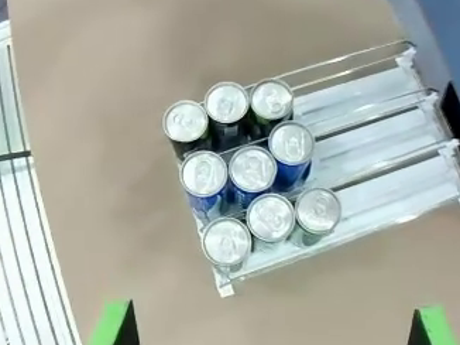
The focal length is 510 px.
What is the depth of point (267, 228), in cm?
53.3
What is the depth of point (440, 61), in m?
1.744
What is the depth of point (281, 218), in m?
0.536
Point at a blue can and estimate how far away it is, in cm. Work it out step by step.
Location: (203, 170)
Opposite edges: (182, 186), (226, 186)
Apparent size = 226 - 182 = 44 px
True size: about 4.8 cm
Depth = focal length * true size / apparent size = 510 * 4.8 / 44 = 55.6 cm
